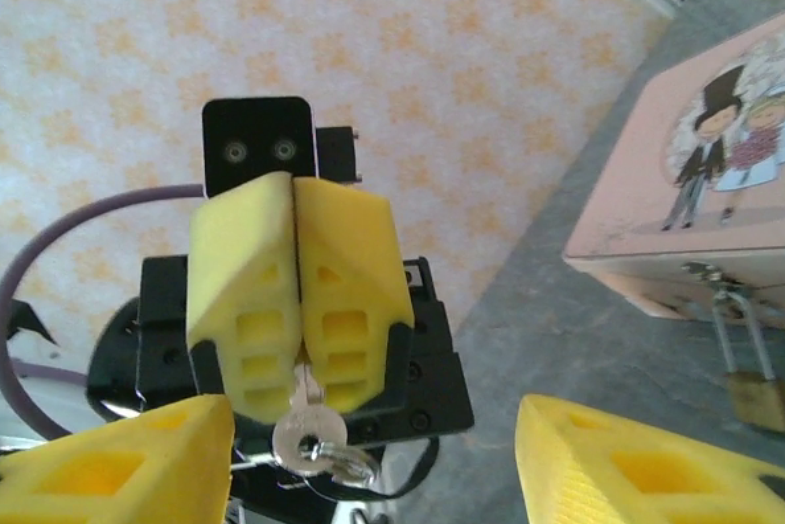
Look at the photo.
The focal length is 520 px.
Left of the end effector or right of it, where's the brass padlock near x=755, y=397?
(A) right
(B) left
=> A
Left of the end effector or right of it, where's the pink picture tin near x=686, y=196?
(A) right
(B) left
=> A
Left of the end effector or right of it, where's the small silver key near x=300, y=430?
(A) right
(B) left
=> B
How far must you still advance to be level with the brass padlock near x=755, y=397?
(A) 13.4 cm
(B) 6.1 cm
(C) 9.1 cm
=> A
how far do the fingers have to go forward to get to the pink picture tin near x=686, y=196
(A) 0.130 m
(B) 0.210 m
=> B
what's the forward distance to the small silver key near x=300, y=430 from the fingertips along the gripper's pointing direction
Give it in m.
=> 0.018 m
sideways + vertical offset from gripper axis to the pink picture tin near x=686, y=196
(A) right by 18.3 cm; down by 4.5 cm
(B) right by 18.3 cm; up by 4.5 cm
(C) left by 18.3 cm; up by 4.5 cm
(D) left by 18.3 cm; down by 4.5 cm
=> A
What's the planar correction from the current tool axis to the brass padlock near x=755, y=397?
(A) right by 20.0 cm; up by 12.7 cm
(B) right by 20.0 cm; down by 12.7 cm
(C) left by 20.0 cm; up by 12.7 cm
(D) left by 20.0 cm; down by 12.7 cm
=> B
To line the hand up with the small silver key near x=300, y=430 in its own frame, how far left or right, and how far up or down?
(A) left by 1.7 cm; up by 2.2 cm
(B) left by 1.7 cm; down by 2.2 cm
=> B
